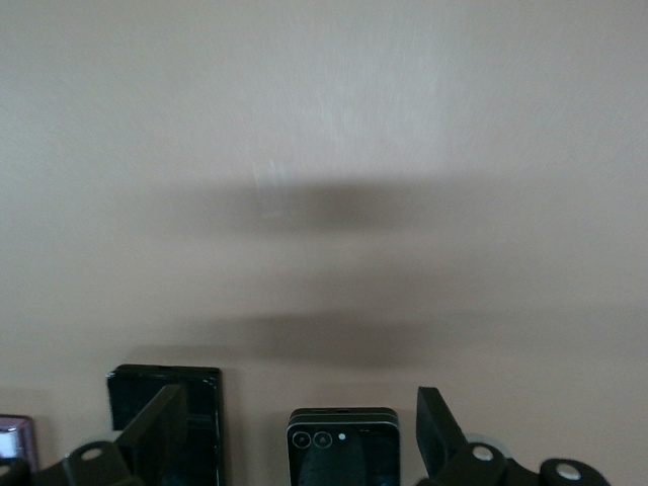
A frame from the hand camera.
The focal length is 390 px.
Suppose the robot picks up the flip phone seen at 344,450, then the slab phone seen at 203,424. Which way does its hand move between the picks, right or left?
left
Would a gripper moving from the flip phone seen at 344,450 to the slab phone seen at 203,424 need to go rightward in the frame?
no
